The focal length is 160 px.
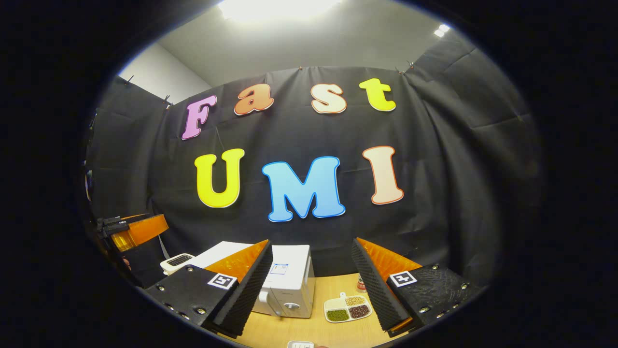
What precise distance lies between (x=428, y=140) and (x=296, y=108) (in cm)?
71.5

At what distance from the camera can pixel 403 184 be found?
651 millimetres

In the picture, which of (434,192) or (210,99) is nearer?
(434,192)

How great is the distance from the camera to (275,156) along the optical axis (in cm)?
67.5

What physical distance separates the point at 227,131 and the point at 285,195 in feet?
1.554

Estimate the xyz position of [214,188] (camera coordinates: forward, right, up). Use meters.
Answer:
(0.646, -0.465, -0.059)

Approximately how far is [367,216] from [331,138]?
1.431 feet

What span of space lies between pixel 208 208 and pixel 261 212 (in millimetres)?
294

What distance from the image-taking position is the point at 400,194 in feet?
2.125

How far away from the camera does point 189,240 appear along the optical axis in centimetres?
60.6

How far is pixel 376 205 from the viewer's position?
653 millimetres

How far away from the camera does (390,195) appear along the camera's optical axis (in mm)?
650

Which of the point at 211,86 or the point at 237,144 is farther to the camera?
the point at 211,86

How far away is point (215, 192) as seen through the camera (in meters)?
0.642

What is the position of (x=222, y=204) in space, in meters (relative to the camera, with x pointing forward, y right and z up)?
(0.636, -0.416, -0.143)

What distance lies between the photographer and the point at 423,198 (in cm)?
61.6

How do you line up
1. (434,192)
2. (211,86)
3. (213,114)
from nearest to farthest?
(434,192)
(213,114)
(211,86)

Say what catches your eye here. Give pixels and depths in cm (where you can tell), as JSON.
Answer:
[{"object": "table", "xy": [333, 333]}, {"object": "white toaster", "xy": [177, 261]}, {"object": "microwave", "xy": [289, 282], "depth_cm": 31.0}, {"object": "bottle", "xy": [361, 285]}]
